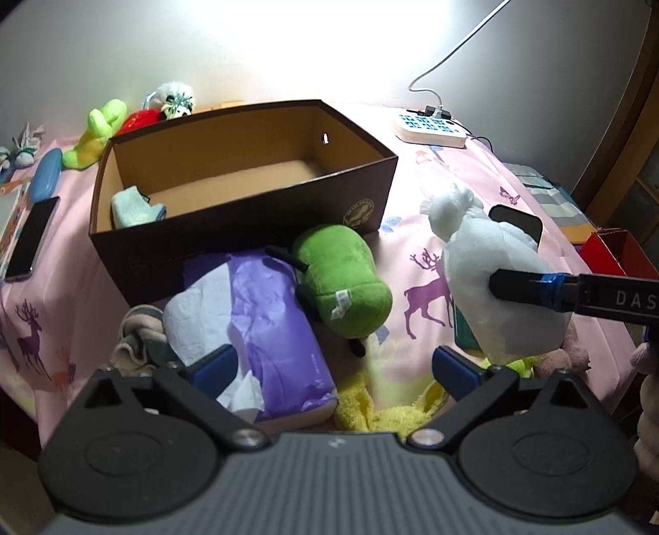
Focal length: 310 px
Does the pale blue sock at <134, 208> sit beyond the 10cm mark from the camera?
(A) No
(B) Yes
(B) Yes
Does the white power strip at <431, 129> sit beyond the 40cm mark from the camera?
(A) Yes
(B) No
(A) Yes
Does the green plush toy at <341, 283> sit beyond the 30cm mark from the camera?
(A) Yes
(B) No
(B) No
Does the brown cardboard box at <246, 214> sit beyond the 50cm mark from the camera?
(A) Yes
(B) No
(B) No
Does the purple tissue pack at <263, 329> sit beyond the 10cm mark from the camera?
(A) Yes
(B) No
(A) Yes
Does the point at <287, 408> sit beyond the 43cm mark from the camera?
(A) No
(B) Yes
(A) No
